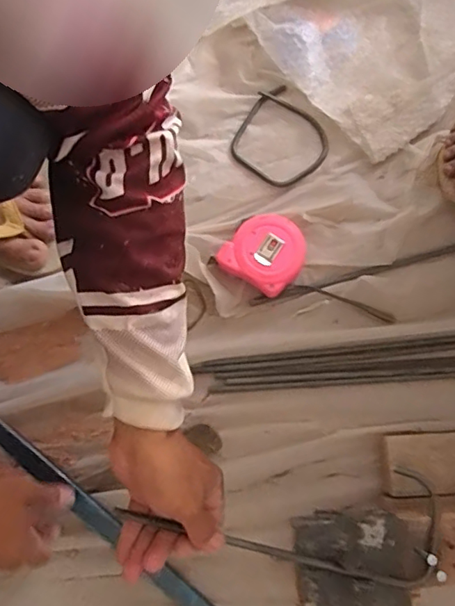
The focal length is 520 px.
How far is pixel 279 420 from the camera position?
0.58m

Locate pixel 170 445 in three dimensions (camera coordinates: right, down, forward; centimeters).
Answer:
(-4.3, 10.8, 40.5)

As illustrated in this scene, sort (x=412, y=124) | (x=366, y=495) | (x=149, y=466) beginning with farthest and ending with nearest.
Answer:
(x=412, y=124)
(x=366, y=495)
(x=149, y=466)

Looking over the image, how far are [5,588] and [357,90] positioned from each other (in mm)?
694

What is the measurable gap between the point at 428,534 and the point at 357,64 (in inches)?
21.49

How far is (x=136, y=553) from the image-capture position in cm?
43.8

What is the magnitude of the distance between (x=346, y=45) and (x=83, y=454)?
1.937ft

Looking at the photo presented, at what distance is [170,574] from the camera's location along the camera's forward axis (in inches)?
21.75

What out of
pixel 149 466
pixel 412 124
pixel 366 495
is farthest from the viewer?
pixel 412 124

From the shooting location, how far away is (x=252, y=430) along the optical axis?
58.2 centimetres

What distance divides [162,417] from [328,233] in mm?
322

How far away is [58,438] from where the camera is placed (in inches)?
23.41

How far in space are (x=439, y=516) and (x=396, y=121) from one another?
0.45 meters

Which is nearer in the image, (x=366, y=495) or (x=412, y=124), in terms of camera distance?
(x=366, y=495)

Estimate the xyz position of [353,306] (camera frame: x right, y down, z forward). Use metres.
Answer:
(0.146, 0.004, 0.597)

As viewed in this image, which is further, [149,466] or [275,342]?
[275,342]

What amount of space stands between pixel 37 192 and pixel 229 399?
0.33 metres

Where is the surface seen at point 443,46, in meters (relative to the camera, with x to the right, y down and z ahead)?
(0.279, -0.331, 0.641)

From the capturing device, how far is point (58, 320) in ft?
2.02

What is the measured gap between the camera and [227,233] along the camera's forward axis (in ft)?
2.02

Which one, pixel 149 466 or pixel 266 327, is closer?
pixel 149 466

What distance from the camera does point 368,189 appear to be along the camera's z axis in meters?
0.62

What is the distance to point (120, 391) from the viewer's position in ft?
1.32
